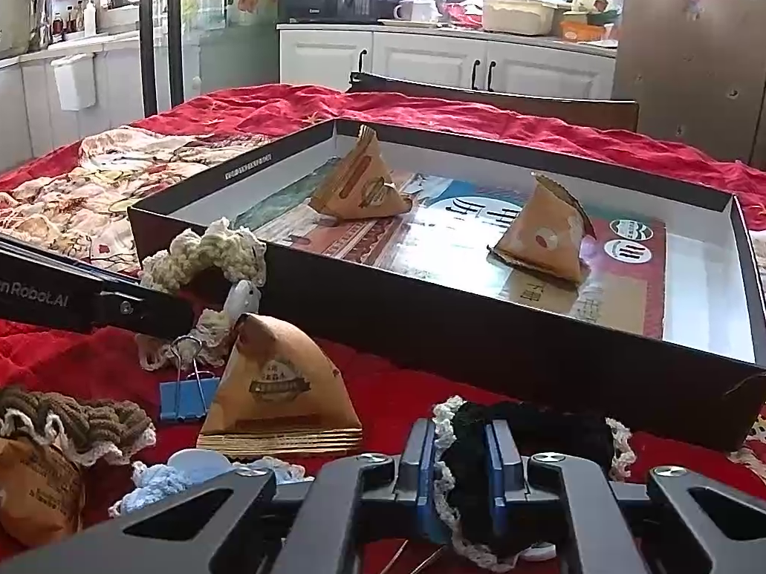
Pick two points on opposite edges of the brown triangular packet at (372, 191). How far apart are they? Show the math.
True span ≈ 5.0 cm
Edges: (338, 165), (401, 213)
Span in the image = √((401 - 338)² + (213 - 165)²) = 79 px
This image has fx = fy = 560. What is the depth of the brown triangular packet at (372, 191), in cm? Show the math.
Depth = focal length × true span / span in the image = 560 × 5.0 / 79 = 35.4 cm
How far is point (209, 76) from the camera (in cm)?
188.5
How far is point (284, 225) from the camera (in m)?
0.329
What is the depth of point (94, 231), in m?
0.323
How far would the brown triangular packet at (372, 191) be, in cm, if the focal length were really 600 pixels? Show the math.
Depth = focal length × true span / span in the image = 600 × 5.0 / 79 = 38.0 cm
